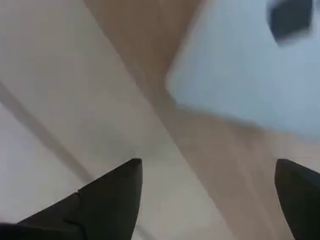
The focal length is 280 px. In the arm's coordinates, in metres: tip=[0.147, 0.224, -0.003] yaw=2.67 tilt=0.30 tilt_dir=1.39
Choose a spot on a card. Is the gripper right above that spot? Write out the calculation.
Card: pixel (310, 52)
Going straight down, the gripper lands at: (208, 159)
Gap right in the picture ≈ 0.028 m
Gap up in the picture ≈ 0.047 m
Picture right, in the arm's axes = (cos(yaw), sin(yaw)) = (cos(2.67), sin(2.67)) = (-0.891, 0.454)
Picture up, in the arm's axes = (-sin(yaw), cos(yaw)) = (-0.454, -0.891)
Move = gap right · picture right + gap up · picture up = 0.028 · (-0.891, 0.454) + 0.047 · (-0.454, -0.891) = (-0.046, -0.029) m
New position = tip + move = (0.147, 0.224) + (-0.046, -0.029) = (0.101, 0.195) m
Length of the move = √((-0.046)² + (-0.029)²) = 0.054 m
Lined up (within 0.02 m)? 0.054 ≥ 0.02, so no
